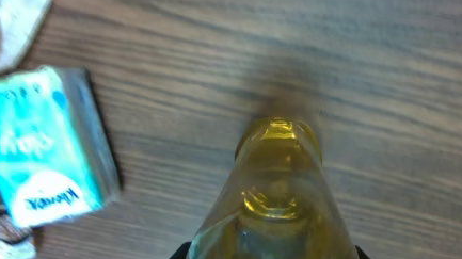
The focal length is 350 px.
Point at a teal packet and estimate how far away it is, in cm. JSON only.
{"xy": [34, 116], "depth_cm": 16.8}
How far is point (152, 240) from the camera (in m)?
0.20
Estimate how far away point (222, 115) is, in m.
0.19
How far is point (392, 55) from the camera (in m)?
0.19
